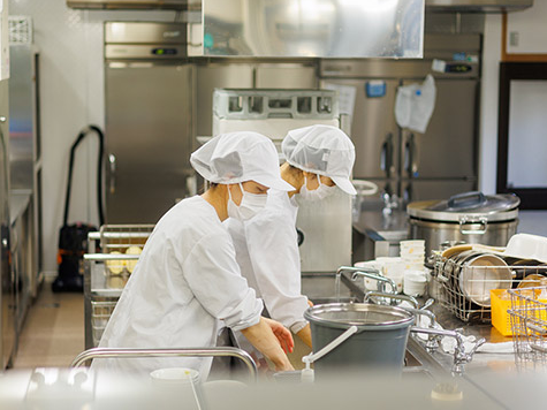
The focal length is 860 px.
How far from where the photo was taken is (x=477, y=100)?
6589 millimetres

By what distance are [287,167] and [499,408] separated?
2.81m

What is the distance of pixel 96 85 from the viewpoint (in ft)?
22.9

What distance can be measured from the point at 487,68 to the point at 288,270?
4262 millimetres

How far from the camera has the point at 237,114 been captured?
3.79 m

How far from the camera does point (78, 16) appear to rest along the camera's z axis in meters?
6.87

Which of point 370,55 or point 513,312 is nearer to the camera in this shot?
point 513,312

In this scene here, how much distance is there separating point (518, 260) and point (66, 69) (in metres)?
4.91

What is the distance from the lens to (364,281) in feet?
11.1

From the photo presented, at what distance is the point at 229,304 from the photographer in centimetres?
226

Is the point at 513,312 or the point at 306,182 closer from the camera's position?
the point at 513,312

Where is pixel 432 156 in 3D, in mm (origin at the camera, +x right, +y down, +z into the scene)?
(1203, -370, 6557)

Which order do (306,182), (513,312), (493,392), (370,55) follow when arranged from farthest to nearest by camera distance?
(370,55), (306,182), (513,312), (493,392)

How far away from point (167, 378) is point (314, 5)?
2.74 meters

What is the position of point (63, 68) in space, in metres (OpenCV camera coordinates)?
(-1.69, -1.10, 6.94)

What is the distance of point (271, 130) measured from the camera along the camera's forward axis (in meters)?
3.77

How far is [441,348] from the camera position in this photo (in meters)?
2.44

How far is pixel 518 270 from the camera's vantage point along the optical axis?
2897mm

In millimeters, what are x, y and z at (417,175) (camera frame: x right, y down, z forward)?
(1087, -222, 6542)

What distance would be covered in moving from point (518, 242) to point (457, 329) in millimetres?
574

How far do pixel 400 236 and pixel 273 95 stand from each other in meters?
1.14

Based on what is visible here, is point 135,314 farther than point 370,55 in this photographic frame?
No

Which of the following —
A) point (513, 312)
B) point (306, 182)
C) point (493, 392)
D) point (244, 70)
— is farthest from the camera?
point (244, 70)
